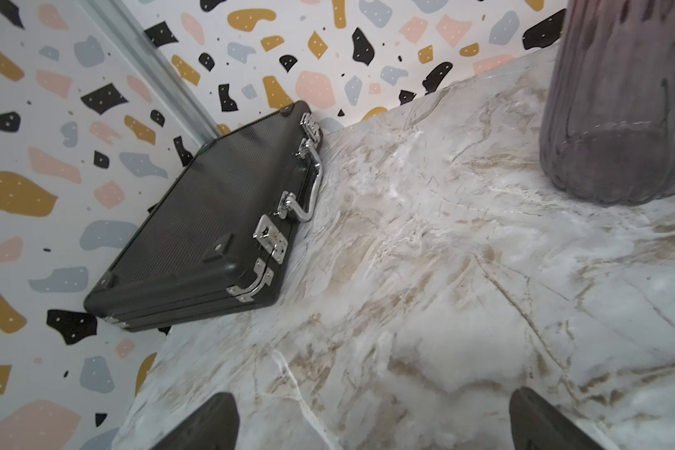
Q: Lateral shift needed to align the end effector with the black case located at (201, 265)? Answer in inches. Roughly is fine.
A: 6 to the left
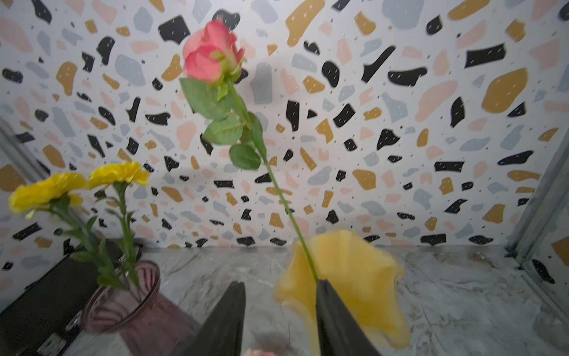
Q: Lateral shift needed to align the end effector with the ribbed purple vase located at (153, 325)? Answer in inches. Roughly is fine.
A: 7 to the left
